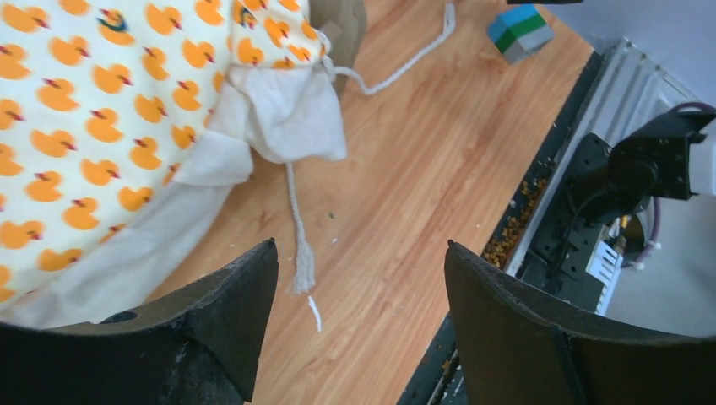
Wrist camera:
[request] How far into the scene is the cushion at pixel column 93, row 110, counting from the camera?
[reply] Around 17.5 cm.
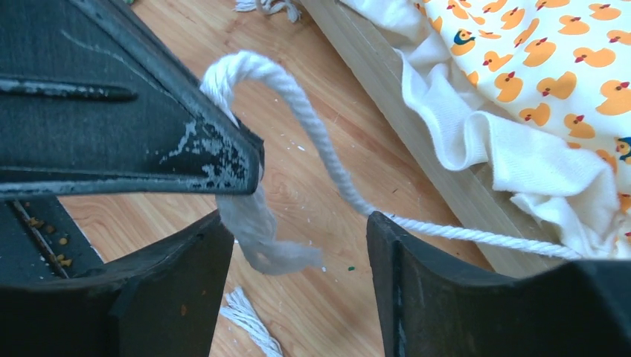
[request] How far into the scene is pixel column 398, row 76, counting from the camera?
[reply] Around 21.9 cm.
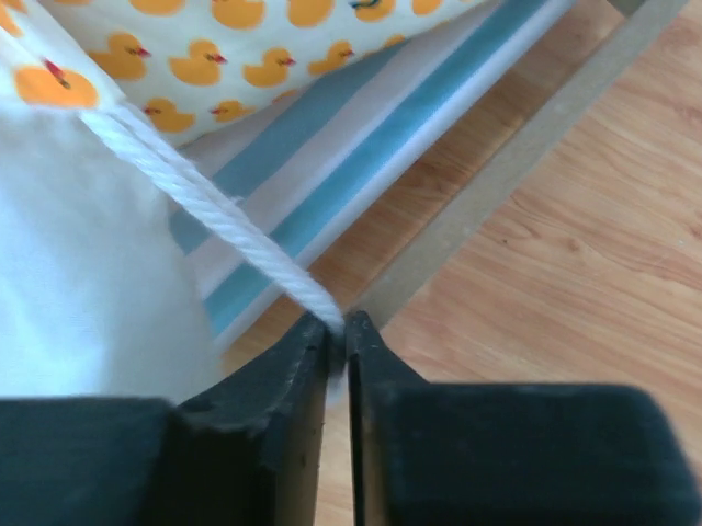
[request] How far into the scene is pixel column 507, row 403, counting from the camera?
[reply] Around 3.4 cm.
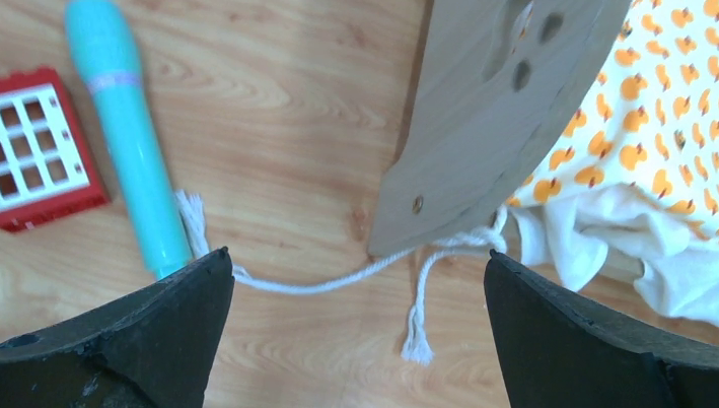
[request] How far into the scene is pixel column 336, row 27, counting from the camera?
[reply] Around 41.4 cm.
